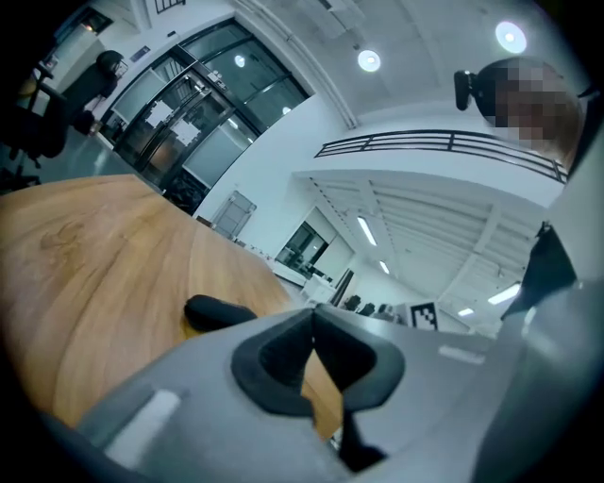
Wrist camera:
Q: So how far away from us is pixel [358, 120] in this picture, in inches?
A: 116.8 inches
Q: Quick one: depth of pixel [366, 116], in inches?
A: 107.5 inches
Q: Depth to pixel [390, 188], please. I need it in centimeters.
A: 183.8 centimeters
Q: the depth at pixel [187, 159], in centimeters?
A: 211.5 centimeters
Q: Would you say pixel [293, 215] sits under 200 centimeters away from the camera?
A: no
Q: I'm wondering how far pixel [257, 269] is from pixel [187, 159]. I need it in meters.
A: 3.104 meters
